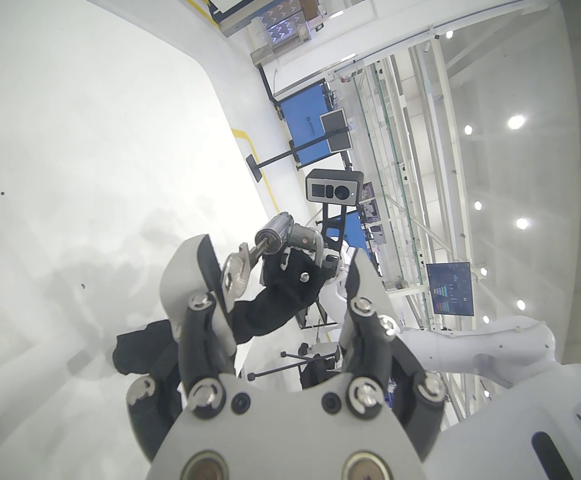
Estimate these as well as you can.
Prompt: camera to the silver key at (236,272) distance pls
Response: approx. 11.0 centimetres

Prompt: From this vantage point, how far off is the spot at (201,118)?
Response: approx. 46.1 centimetres

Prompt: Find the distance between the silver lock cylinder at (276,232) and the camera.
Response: approx. 14.2 centimetres

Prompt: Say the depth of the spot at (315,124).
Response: approx. 398.5 centimetres

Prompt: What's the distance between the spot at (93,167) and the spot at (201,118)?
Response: approx. 30.6 centimetres

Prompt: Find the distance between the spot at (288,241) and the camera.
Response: approx. 15.4 centimetres

